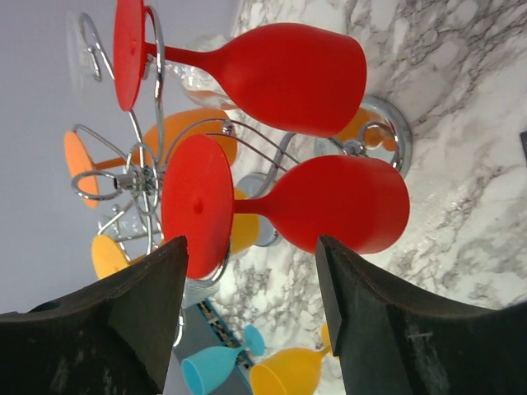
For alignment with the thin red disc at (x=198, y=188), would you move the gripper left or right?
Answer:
left
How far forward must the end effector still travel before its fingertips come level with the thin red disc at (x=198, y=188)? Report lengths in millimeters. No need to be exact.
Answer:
30 mm
